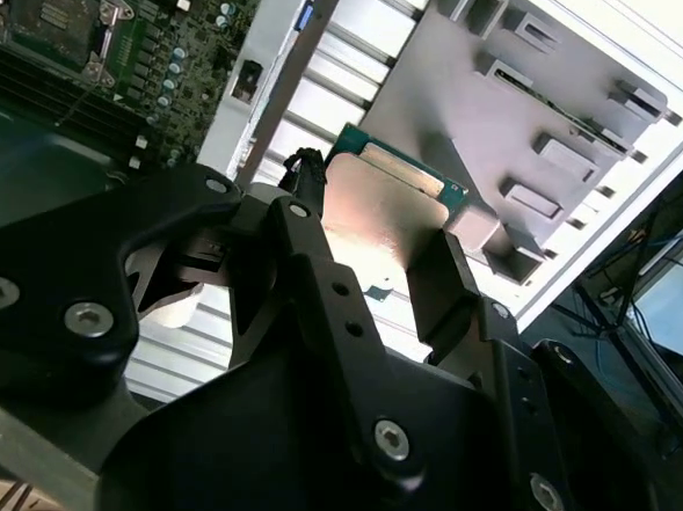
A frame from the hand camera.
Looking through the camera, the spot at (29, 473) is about 6.4 cm away.
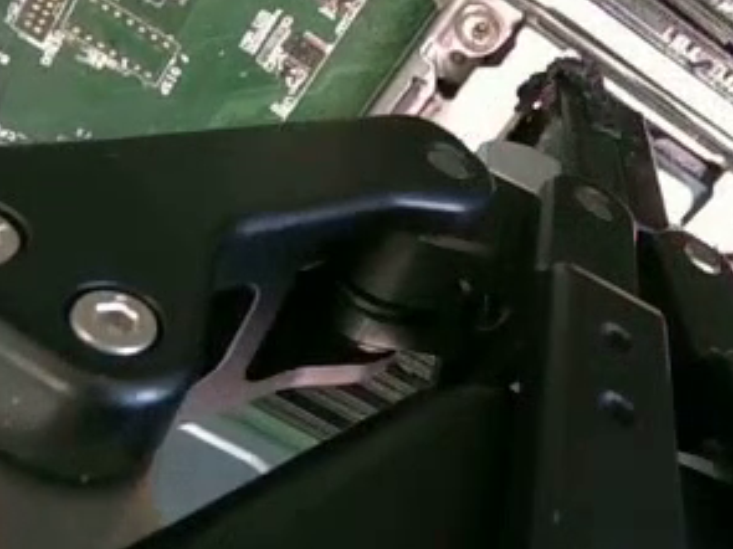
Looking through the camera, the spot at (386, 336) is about 11.4 cm away.
